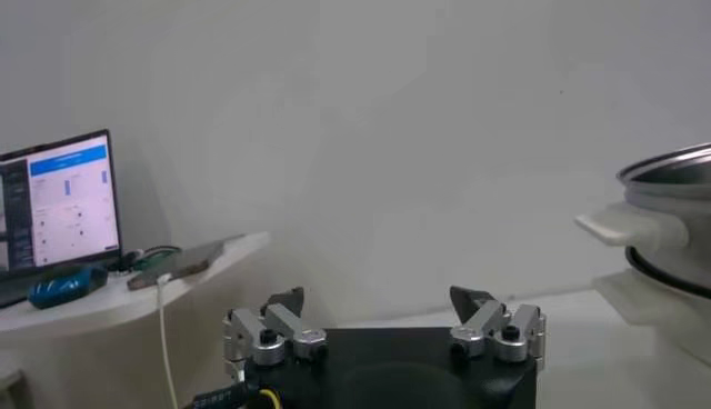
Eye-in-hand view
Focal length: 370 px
the laptop at (54, 199) depth estimate - 70.2 cm.
direct distance the laptop at (54, 199)–point (358, 41) - 65.3 cm.
point (67, 248) distance from lens - 68.5 cm.
nearest pick (point (358, 41), point (88, 21)) - Point (358, 41).
